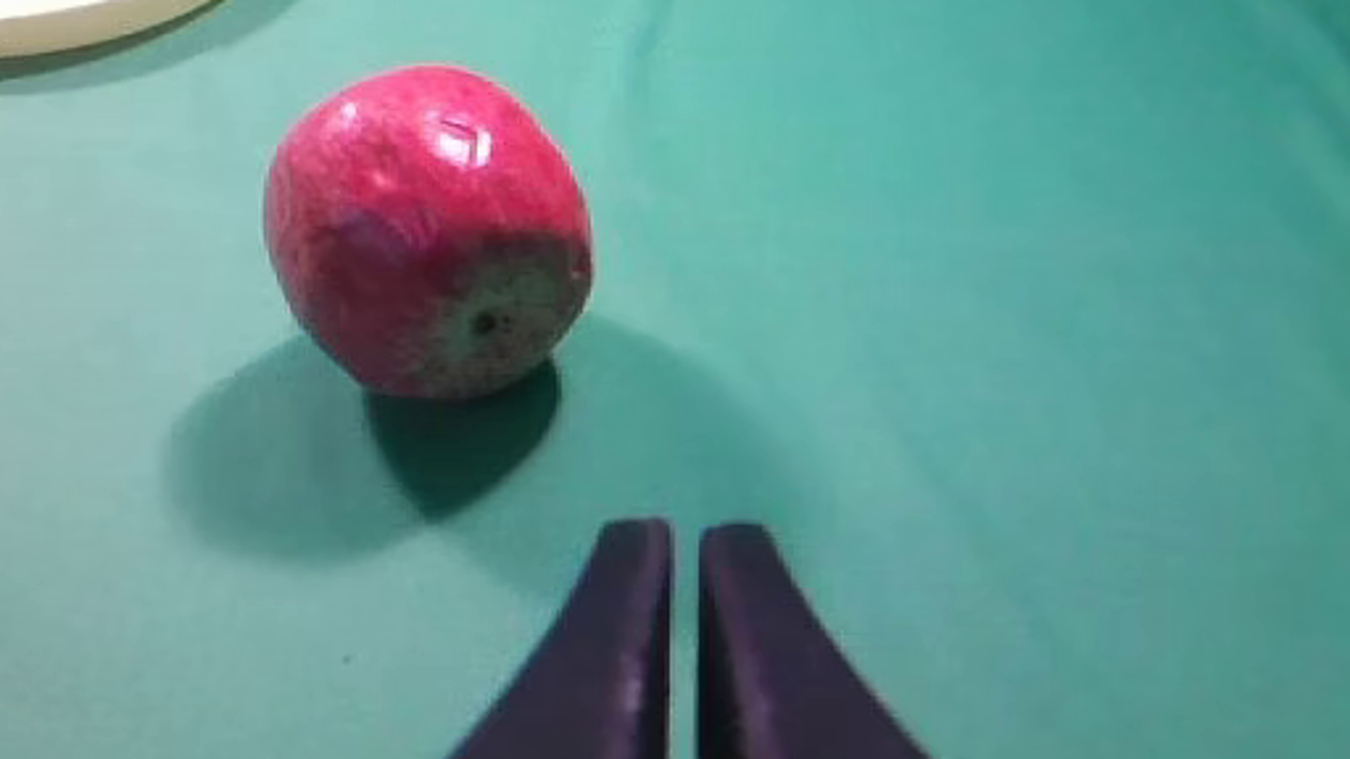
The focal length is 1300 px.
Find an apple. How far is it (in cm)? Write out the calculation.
Pixel: (428, 233)
Endpoints: (354, 84), (505, 386)
Size in the image = √((505 − 354)² + (386 − 84)²) = 338 px
Actual size ≈ 8.0 cm
Distance from the camera = focal length × actual size ÷ size in the image = 1300 × 8.0 ÷ 338 = 30.8 cm
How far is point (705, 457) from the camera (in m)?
0.320
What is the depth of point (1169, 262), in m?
0.382
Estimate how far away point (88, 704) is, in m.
0.267
